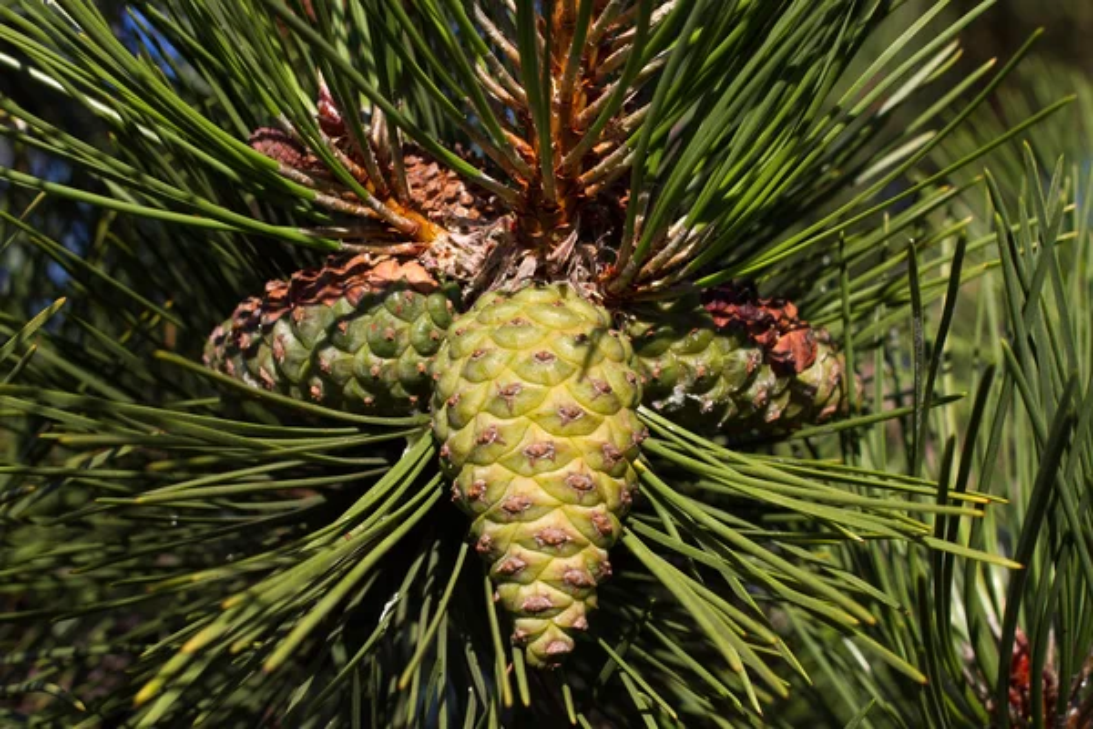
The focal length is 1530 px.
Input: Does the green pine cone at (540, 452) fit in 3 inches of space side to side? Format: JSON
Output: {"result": true}
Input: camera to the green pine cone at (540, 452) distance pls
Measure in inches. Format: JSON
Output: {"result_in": 13.0}
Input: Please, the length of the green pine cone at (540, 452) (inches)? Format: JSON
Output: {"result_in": 3.2}
